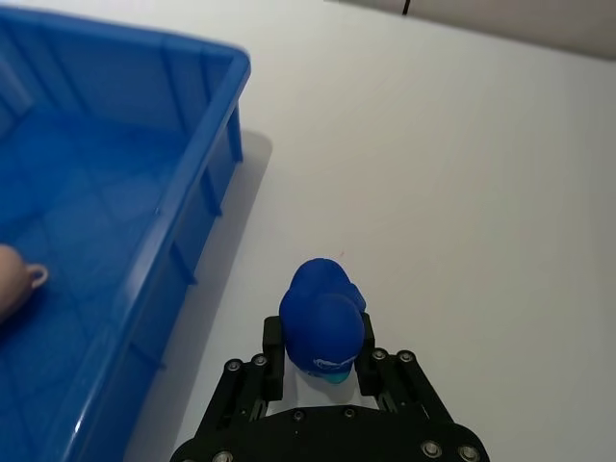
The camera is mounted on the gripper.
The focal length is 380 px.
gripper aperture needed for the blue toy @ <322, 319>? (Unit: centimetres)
3.7 centimetres.
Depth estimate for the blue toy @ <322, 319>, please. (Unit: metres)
0.148 metres.
